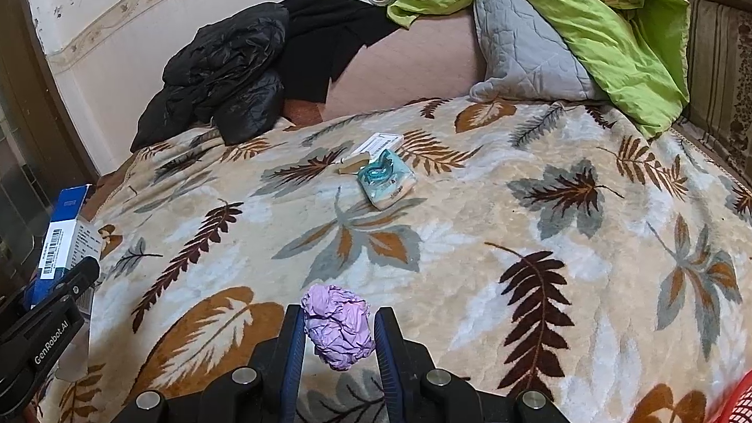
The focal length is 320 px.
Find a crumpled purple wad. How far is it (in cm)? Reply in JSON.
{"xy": [339, 327], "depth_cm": 11.8}
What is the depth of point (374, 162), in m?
0.40
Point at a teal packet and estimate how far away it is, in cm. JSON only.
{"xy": [387, 181], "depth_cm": 35.3}
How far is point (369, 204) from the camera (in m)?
0.37
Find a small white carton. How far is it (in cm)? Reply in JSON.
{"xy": [369, 154], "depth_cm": 40.9}
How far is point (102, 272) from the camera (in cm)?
39.9
